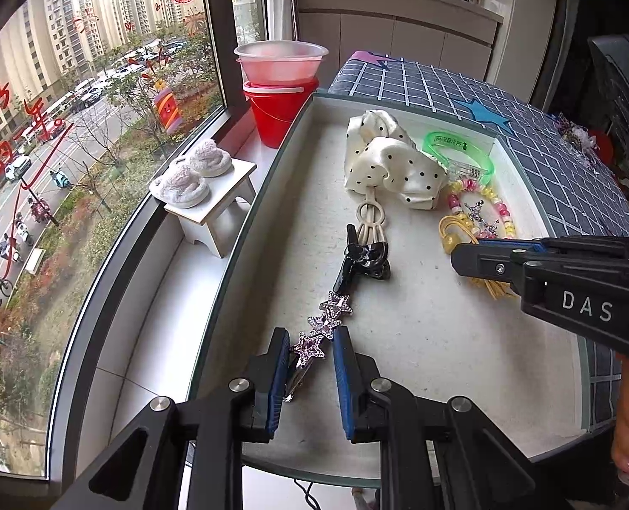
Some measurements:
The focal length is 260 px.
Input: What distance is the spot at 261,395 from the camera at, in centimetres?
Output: 7.4 centimeters
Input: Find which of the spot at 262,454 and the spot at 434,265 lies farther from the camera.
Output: the spot at 434,265
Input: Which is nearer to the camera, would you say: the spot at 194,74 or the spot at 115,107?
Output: the spot at 115,107
